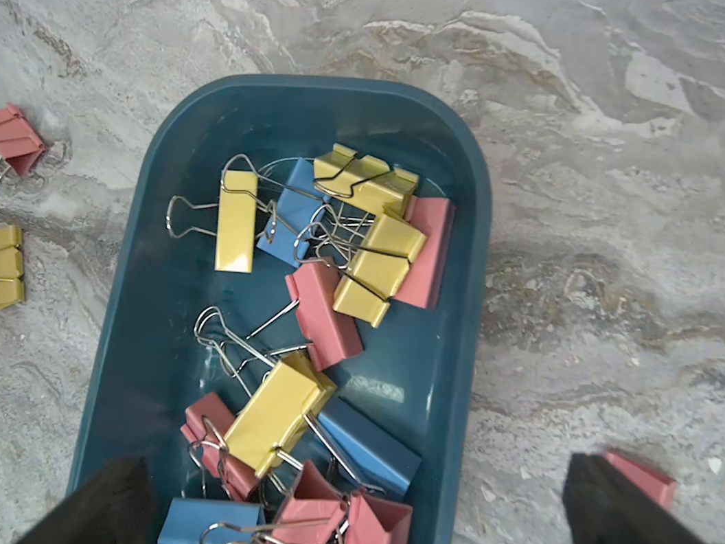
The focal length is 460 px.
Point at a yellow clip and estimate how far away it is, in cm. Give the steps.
Position in the image: (293, 395)
Endpoints: (254, 394), (304, 431)
Apparent size = √((304 − 254)² + (431 − 394)²) = 62 px
Actual size ≈ 3.0 cm
Distance = focal length × actual size / apparent size = 460 × 3.0 / 62 = 22.3 cm
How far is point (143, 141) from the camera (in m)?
0.311
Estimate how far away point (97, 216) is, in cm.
31.2
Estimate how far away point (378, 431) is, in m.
0.224
